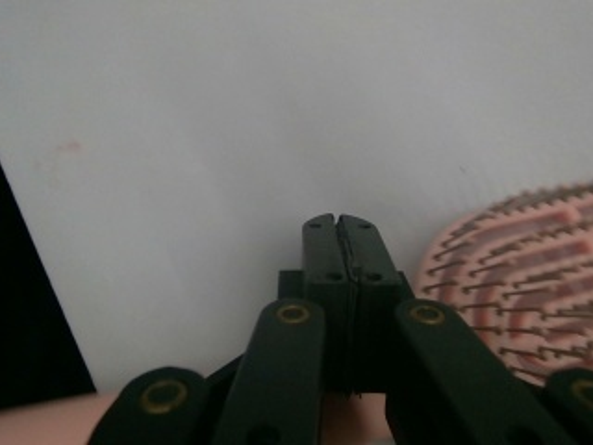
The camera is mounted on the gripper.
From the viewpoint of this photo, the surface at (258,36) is 130 mm away.
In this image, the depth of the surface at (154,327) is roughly 114 mm.
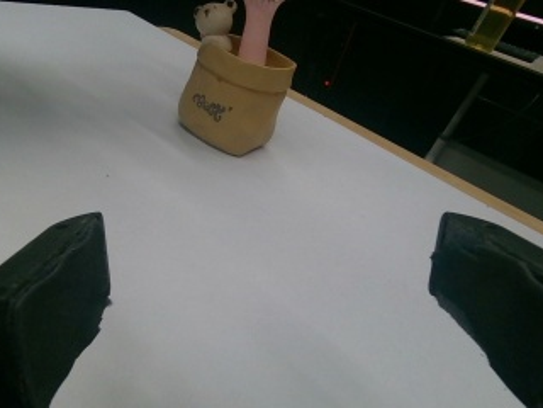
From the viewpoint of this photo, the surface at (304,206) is 278 mm away.
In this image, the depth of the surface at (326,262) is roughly 233 mm.
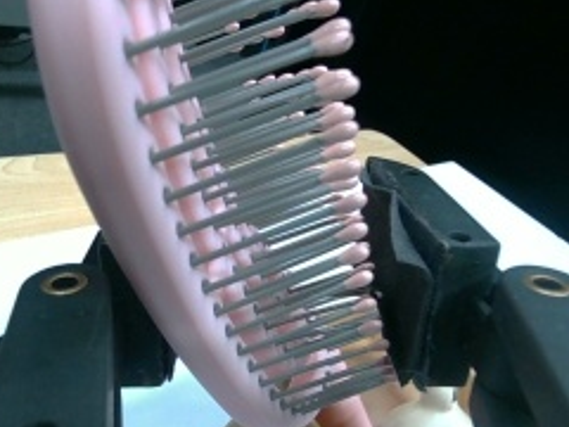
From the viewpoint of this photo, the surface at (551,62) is 961 mm away.
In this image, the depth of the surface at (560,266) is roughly 459 mm.
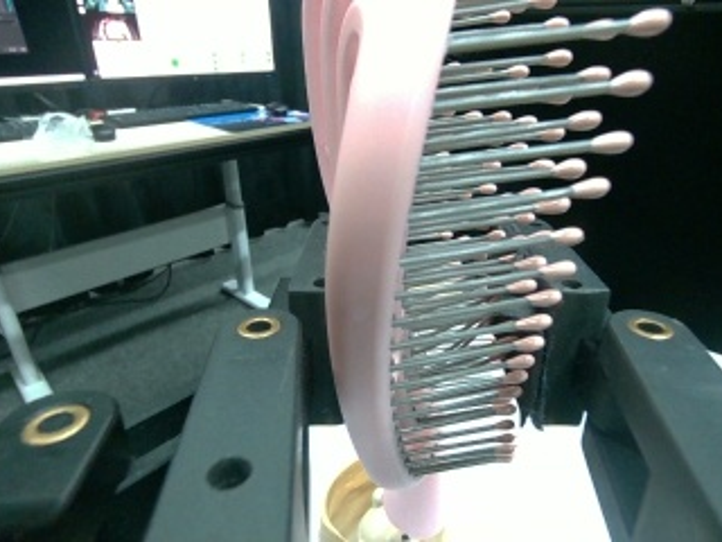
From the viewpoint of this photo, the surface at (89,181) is 991 mm away.
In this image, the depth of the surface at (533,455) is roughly 390 mm.
